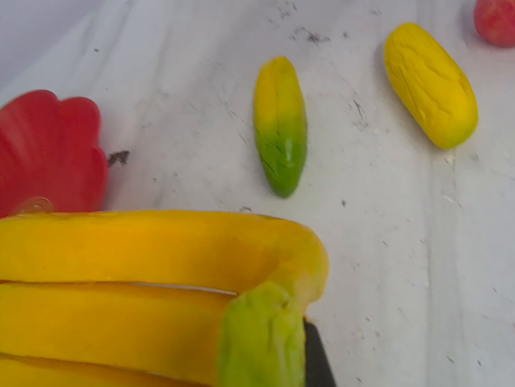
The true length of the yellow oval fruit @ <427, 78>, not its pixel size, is 0.107 m.
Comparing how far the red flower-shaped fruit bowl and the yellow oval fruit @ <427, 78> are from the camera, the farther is the red flower-shaped fruit bowl.
